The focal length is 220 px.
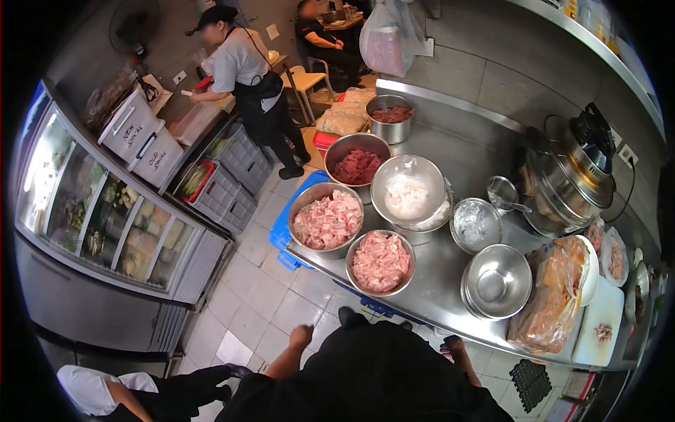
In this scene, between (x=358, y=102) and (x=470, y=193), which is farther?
(x=358, y=102)

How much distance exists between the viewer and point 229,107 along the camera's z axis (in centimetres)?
126.8

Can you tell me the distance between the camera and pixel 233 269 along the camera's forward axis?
165.5cm

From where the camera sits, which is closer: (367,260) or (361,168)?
(367,260)

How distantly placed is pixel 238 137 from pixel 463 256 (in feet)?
5.61

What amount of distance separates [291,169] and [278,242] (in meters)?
0.94

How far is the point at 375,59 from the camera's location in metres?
0.57

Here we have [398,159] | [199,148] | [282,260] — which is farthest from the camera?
[199,148]

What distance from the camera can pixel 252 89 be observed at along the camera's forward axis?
104.4cm

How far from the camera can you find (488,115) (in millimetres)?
643

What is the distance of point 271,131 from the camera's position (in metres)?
1.40

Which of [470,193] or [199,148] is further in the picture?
[199,148]

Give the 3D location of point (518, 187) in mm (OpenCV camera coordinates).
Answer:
(555, -82, 526)

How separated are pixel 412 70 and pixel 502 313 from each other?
0.77m

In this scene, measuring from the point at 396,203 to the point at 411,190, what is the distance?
50 millimetres

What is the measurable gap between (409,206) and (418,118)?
510 millimetres

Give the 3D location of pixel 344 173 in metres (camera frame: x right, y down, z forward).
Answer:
(-0.003, -0.123, 0.667)

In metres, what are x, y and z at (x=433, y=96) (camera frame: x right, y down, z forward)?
(0.529, -0.700, 1.084)

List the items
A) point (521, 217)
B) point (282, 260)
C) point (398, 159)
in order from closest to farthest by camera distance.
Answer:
point (398, 159) < point (521, 217) < point (282, 260)

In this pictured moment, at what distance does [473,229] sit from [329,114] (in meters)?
0.81

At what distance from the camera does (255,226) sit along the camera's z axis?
5.918 feet

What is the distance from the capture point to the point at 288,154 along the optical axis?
5.502 feet

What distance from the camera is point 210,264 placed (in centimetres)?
151.9
